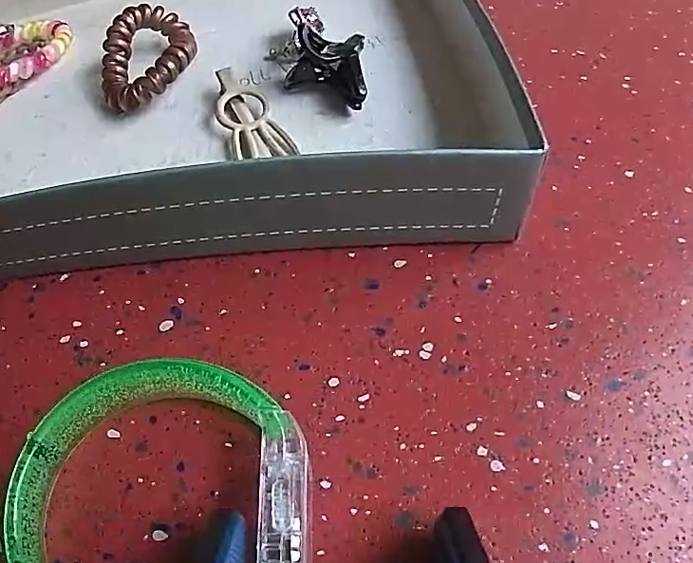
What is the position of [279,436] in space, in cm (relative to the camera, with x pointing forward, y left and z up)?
(13.3, 1.6, -3.6)

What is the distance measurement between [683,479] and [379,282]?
0.326 feet

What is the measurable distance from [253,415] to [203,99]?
13.0 centimetres

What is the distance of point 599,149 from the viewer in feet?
0.664

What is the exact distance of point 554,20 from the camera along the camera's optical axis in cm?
26.6

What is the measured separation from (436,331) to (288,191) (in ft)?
0.175

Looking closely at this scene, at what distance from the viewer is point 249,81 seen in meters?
0.217

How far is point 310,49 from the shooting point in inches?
8.08

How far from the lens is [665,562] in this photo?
0.115 metres

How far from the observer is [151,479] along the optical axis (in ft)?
0.422

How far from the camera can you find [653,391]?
5.63 inches

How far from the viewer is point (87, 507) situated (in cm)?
12.4

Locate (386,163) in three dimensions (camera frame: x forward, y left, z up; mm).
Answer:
(143, -10, 29)

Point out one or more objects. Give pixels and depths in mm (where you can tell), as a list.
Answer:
- green glitter bangle (124, 492)
- grey tray (134, 226): 153 mm

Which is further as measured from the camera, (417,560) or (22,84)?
(22,84)

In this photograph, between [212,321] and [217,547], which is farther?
[212,321]

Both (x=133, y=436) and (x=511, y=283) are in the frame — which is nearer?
(x=133, y=436)
